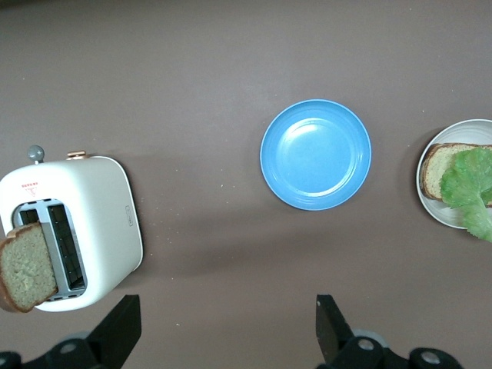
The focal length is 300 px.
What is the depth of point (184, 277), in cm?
59.5
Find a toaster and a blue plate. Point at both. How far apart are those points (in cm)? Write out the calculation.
Toaster: pixel (79, 197), depth ≈ 41.6 cm
Blue plate: pixel (315, 153), depth ≈ 54.7 cm
Offset in the image plane ≈ 36.8 cm
Depth offset = 54.7 − 41.6 = 13.1 cm
Straight-line distance = √(offset in the image plane² + depth offset²) = √(36.8² + 13.1²) = 39.1 cm
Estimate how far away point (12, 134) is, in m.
0.566
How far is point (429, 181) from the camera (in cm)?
53.2
